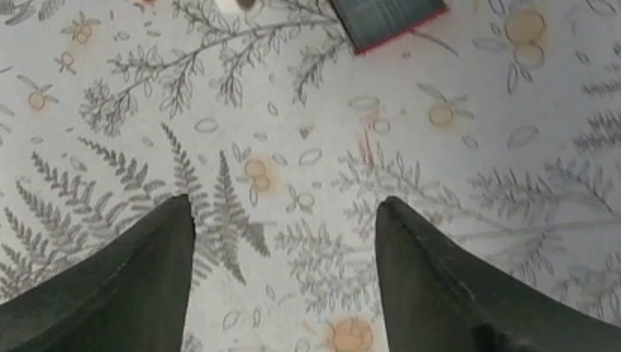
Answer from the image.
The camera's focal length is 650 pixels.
<question>How far is pixel (x=540, y=125) located from pixel (x=554, y=247)?
[A] 5 cm
[B] 10 cm
[C] 7 cm</question>
<answer>[A] 5 cm</answer>
<question>What's the 3D distance pixel (x=563, y=327) to pixel (x=102, y=283)?
[A] 13 cm
[B] 6 cm</question>
<answer>[B] 6 cm</answer>
<question>Work out how far pixel (x=563, y=327) is from the camera's viewpoint.
[A] 5 cm
[B] 8 cm
[C] 3 cm</question>
<answer>[B] 8 cm</answer>
<question>How far is pixel (x=584, y=297) from where the picture was taken?
[A] 25 cm
[B] 49 cm</question>
<answer>[A] 25 cm</answer>
